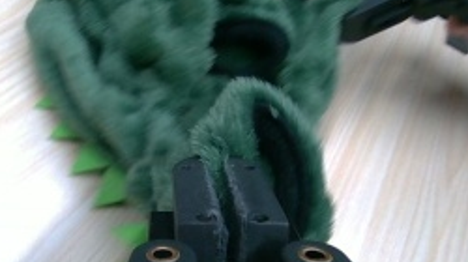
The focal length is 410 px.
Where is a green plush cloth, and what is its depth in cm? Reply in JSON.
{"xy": [167, 92], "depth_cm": 18.9}
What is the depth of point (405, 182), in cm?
24.3
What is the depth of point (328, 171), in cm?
23.1
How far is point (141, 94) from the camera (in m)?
0.191
